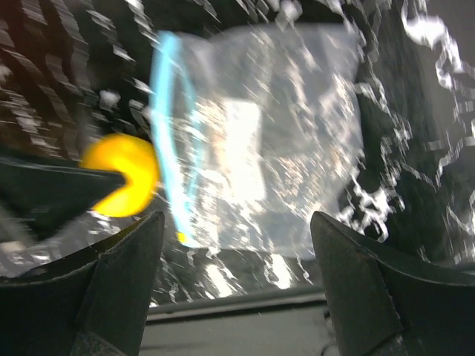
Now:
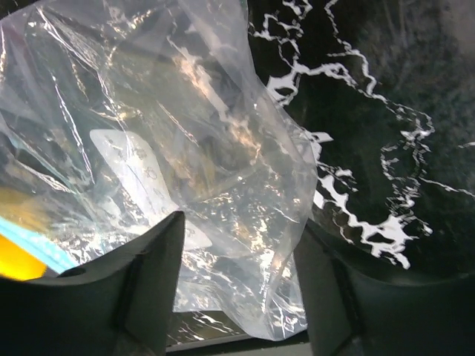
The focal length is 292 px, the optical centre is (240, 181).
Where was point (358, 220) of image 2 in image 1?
[361, 190]
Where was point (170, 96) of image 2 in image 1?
[276, 86]
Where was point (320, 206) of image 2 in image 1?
[340, 175]
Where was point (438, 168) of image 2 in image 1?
[412, 159]
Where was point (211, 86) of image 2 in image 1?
[300, 85]
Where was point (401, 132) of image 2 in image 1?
[395, 132]
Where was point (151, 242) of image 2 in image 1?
on the gripper
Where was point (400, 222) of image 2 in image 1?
[386, 195]
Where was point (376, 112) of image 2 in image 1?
[383, 117]
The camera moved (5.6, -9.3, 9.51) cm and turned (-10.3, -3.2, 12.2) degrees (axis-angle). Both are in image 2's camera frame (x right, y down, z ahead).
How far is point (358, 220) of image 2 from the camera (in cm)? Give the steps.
Same point in image 1: (361, 190)
Lens distortion: small
With the camera's turn undone = (361, 190) rotated by (10.3, 3.2, -12.2) degrees = (376, 108)
Parallax in y = 108 - 220 = -112 px
Pixels from centre = 108 - 181 = -73 px
Depth = (focal length × move down - pixels from centre × move ahead) / parallax = (292 × (-9.3) - (-73) × 9.51) / (-112) = (-2715.6 - (-694.23)) / (-112) = -2021.37 / (-112) = 18.0 cm
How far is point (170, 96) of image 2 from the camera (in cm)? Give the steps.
Same point in image 1: (276, 86)
Lens distortion: small
With the camera's turn undone = (276, 86) rotated by (10.3, 3.2, -12.2) degrees = (268, 15)
Parallax in x = 268 - 170 = 98 px
Pixels from centre = 268 - 240 = 28 px
Depth = (focal length × move right - pixels from centre × move ahead) / parallax = (292 × 5.6 - 28 × 9.51) / 98 = (1635.2 - 266.28) / 98 = 1368.92 / 98 = 14.0 cm
